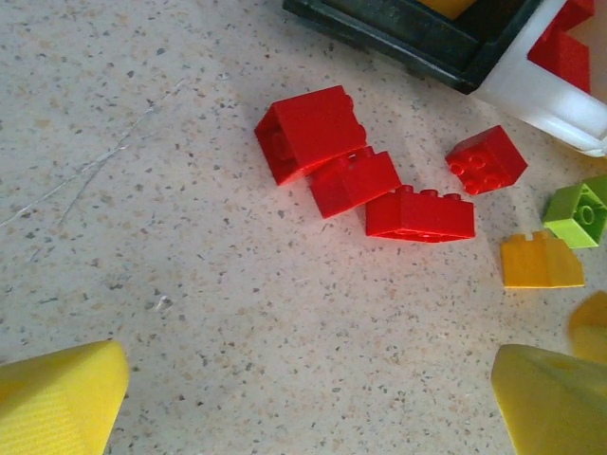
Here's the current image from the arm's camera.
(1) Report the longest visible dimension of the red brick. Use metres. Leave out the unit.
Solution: 0.042
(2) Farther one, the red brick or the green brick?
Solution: green brick
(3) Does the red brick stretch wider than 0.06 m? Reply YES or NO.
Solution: NO
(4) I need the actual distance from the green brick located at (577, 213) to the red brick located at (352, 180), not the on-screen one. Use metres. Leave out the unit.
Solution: 0.181
